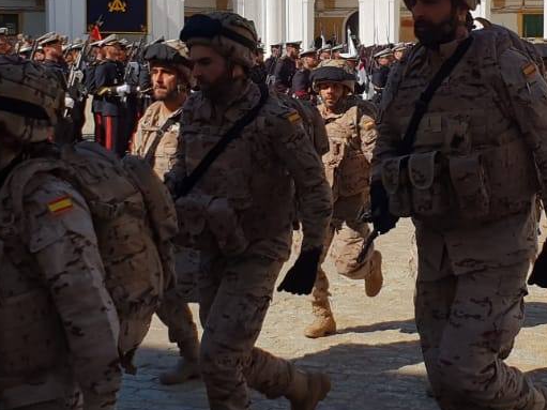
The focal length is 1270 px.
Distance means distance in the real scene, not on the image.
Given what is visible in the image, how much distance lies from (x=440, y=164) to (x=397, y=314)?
4130 millimetres

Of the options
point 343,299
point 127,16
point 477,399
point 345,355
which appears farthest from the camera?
point 127,16

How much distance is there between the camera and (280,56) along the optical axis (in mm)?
25305

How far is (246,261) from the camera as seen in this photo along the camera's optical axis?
213 inches

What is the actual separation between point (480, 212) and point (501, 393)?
0.67 m

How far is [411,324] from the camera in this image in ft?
27.7

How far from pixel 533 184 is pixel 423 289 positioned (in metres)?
0.61

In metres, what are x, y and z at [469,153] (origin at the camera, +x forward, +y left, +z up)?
(4.81, -0.75, 0.20)

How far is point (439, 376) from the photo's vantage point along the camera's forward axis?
475 centimetres

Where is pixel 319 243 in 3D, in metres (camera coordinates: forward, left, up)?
(5.44, -0.20, -0.16)

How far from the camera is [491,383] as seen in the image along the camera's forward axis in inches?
184

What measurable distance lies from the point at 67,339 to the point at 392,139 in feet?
6.74

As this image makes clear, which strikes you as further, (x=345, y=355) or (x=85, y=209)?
(x=345, y=355)

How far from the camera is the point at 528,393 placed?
193 inches

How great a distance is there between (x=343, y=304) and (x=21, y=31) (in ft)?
118

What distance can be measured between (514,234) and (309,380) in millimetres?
1347

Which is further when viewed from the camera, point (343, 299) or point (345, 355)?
point (343, 299)

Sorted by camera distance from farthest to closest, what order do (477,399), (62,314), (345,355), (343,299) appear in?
(343,299)
(345,355)
(477,399)
(62,314)

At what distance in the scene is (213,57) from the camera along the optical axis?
5406 mm

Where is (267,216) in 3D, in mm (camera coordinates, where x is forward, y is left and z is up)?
(5493, 25, -49)

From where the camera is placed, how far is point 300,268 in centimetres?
536

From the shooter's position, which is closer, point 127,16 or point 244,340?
point 244,340

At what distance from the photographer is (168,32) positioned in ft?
137
